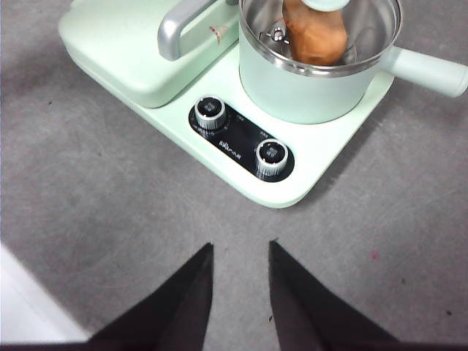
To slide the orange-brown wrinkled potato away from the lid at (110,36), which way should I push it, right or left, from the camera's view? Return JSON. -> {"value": "right"}
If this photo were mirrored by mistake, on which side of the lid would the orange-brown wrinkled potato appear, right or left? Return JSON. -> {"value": "left"}
